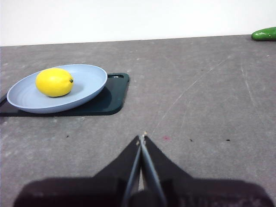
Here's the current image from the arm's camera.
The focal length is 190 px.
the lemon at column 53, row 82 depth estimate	38 centimeters
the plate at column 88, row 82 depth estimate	45 centimeters
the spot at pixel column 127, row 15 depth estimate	71 centimeters
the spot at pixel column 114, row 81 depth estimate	46 centimeters
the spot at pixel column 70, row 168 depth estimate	27 centimeters
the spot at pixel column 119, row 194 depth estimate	6 centimeters
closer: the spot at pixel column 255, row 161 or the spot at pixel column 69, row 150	the spot at pixel column 255, row 161
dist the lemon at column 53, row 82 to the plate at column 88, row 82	9 centimeters
